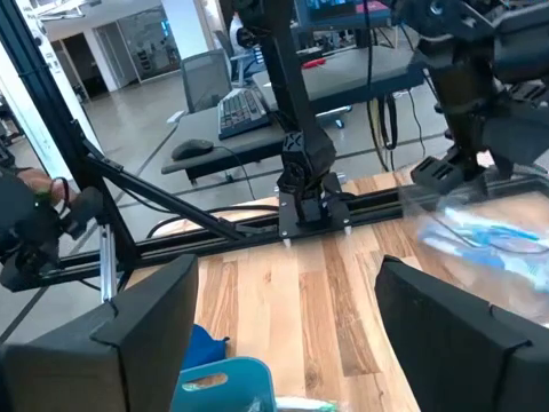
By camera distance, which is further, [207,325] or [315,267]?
[315,267]

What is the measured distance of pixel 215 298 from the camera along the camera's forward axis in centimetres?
58.2

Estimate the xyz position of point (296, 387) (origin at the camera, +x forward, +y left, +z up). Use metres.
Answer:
(0.415, -0.024, -0.203)

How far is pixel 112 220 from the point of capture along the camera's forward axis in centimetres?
65.8

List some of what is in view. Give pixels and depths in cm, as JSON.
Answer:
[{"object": "blue toothbrushes", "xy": [506, 247], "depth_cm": 51.2}]

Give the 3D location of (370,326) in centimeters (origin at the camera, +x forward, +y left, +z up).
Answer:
(46.6, -11.8, -15.0)

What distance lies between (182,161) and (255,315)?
0.578 m

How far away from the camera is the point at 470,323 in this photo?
6.9cm

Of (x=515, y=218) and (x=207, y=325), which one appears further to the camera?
(x=515, y=218)

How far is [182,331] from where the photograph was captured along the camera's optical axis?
89 mm

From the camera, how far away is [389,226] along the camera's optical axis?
637 mm

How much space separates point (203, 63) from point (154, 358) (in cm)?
312.1

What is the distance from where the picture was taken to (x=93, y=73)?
16.425ft

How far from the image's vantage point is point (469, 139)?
1.433ft

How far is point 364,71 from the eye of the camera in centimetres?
106.6

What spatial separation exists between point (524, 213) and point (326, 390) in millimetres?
414

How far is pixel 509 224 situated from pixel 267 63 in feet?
1.409
